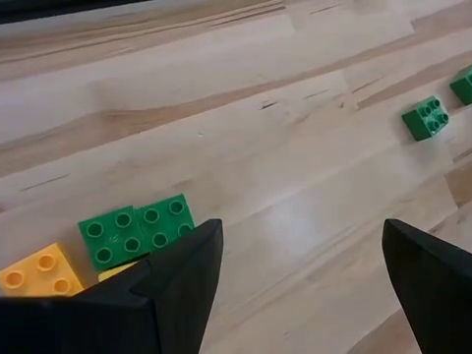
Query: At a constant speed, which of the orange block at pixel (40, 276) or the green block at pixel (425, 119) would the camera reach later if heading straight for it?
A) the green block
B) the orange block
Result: A) the green block
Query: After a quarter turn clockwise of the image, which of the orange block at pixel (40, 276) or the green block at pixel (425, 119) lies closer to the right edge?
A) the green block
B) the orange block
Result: A) the green block
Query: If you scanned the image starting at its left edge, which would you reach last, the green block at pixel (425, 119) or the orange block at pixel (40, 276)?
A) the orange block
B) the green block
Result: B) the green block
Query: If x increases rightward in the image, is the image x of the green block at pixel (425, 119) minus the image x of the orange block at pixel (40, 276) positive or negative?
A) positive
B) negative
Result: A) positive
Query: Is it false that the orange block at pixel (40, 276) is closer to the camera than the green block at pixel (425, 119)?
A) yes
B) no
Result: B) no
